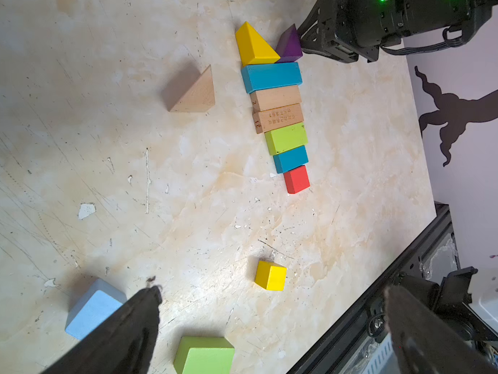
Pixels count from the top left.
- If you swept your eyes up from the bottom edge of the picture, which of the light blue wooden block at pixel 274,75 or the yellow wooden cube at pixel 269,271 would you come to first?
- The yellow wooden cube.
- Measuring distance in pixels from the image's bottom edge, which of the yellow wooden cube at pixel 269,271 or the light blue wooden block at pixel 274,75 is closer?
- The yellow wooden cube.
